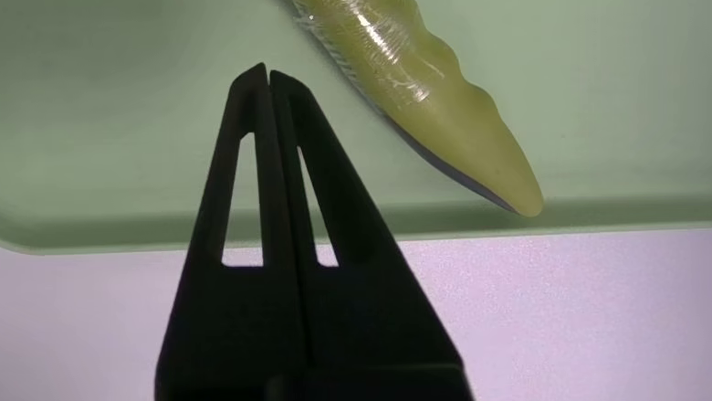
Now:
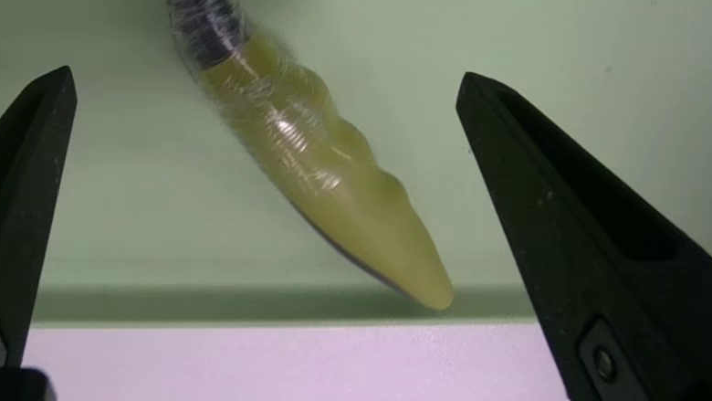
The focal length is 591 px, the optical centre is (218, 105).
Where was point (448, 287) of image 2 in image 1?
[538, 193]
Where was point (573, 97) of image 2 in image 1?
[655, 6]
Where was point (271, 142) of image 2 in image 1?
[366, 55]
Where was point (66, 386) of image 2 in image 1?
hidden
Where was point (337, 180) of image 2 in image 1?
[427, 90]
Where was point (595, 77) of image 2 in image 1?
out of view
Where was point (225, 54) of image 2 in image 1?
out of view
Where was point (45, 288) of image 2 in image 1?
[152, 215]
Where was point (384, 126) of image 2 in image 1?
[467, 45]
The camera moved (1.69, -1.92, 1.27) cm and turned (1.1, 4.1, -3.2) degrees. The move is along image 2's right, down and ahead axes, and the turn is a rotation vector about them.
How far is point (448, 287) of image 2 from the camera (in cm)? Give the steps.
Same point in image 1: (538, 193)
Lens distortion: small
Without the rotation = (538, 193) rotated by (-1.1, -4.1, 3.2) degrees = (481, 217)
Disparity in y = 217 - 287 = -70 px
Pixels from centre = 217 - 105 = 112 px
Depth = (focal length × move down - pixels from centre × move ahead) / disparity = (591 × (-1.92) - 112 × 1.27) / (-70) = (-1134.72 - 142.24) / (-70) = -1276.96 / (-70) = 18.2 cm
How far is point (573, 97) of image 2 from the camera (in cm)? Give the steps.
Same point in image 1: (655, 6)
Lens distortion: small
Without the rotation = (655, 6) rotated by (-1.1, -4.1, 3.2) degrees = (596, 44)
Disparity in y = 44 - 97 = -53 px
Pixels from centre = 44 - 105 = -61 px
Depth = (focal length × move down - pixels from centre × move ahead) / disparity = (591 × (-1.92) - (-61) × 1.27) / (-53) = (-1134.72 - (-77.47)) / (-53) = -1057.25 / (-53) = 19.9 cm
